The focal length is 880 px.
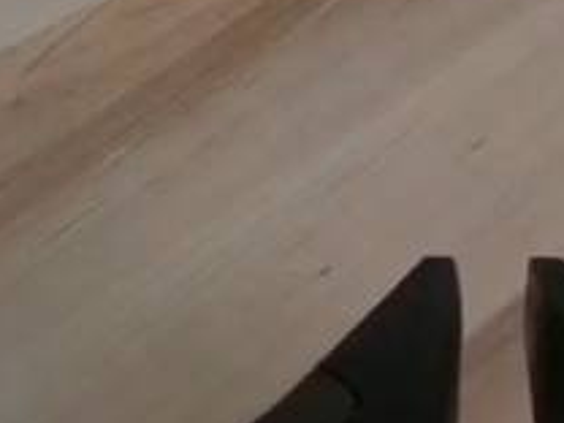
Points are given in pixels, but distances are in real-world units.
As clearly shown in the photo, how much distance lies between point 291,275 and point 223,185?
0.83 inches

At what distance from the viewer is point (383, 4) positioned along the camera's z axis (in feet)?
0.595

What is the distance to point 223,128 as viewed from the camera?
0.171 m

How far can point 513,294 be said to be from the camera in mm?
177

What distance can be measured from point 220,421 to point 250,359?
1.2 cm

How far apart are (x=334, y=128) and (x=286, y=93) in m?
0.012

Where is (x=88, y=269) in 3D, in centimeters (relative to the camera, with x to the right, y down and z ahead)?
(-3.3, 1.0, 16.2)

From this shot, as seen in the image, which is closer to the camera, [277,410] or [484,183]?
[277,410]

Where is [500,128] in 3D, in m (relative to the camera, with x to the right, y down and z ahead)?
(0.047, -0.018, 0.182)

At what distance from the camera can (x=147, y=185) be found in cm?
16.7

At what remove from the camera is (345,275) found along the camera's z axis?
0.171m

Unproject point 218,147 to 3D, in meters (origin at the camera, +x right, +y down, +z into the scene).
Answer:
(-0.011, -0.012, 0.170)

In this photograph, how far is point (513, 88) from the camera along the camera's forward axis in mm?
184

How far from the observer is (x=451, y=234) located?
6.95 inches

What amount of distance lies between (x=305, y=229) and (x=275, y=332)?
20mm

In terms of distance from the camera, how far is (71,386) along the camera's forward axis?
0.159m

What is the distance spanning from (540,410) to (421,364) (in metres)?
0.027

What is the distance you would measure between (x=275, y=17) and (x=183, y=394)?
2.92 inches

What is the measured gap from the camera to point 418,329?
83 millimetres

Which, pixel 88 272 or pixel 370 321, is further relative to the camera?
pixel 88 272
